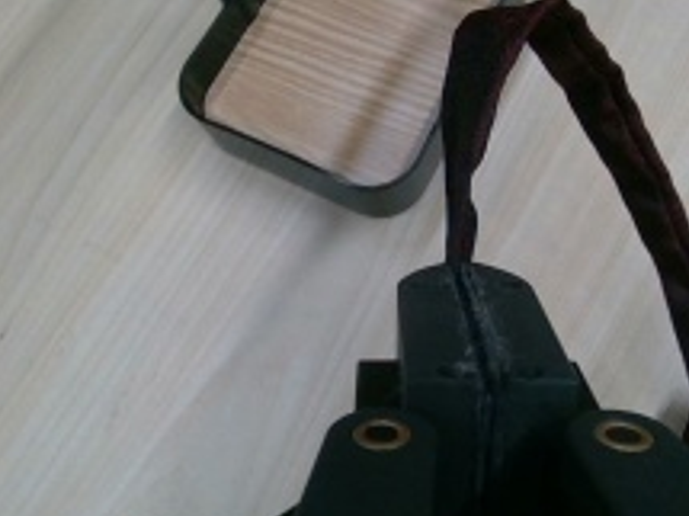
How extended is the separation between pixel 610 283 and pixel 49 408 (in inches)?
8.41

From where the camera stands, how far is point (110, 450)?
0.259 metres

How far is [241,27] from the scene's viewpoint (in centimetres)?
28.8

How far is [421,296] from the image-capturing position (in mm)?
113

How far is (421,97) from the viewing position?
271mm

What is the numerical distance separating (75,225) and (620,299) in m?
0.215

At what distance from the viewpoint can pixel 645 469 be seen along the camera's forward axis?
6.6 centimetres

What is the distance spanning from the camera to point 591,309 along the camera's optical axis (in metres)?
0.245

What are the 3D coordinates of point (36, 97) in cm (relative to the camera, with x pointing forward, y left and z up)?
(31.3, 13.2, 6.9)

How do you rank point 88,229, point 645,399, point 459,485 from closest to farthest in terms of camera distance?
point 459,485 → point 645,399 → point 88,229

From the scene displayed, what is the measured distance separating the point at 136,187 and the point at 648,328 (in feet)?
0.677

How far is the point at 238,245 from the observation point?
0.904 ft

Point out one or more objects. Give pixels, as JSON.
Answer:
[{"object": "strap", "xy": [629, 168]}]

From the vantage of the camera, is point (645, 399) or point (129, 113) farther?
point (129, 113)

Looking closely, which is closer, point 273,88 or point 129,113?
point 273,88

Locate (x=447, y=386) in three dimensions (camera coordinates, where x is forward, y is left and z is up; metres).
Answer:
(0.081, -0.012, -0.015)

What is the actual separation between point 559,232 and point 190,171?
148 mm

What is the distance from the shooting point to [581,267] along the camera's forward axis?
0.250 meters
